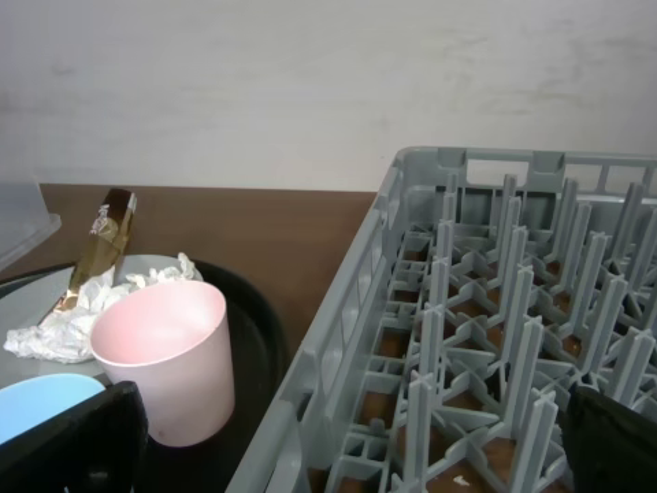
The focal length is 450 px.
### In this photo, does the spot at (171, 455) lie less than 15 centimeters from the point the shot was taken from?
No

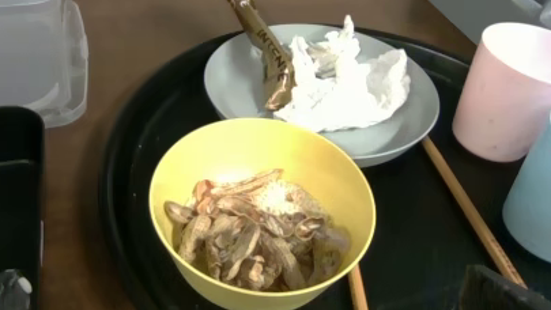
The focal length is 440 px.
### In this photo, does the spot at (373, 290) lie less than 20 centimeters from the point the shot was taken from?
No

